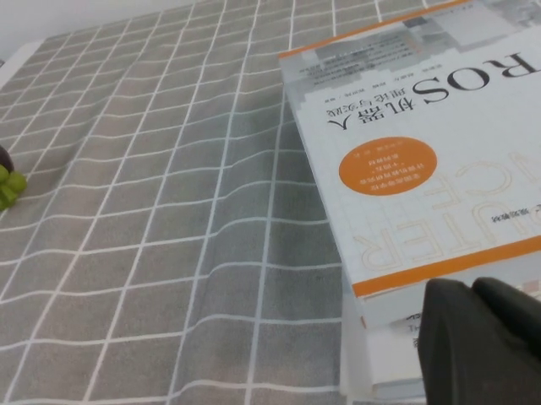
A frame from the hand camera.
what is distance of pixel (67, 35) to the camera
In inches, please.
31.0 inches
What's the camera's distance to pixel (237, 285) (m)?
0.305 metres
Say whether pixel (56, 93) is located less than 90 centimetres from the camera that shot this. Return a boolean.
true
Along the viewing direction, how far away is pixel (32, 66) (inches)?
28.5 inches
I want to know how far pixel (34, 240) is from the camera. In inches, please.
15.8 inches
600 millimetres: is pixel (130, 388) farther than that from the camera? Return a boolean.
false
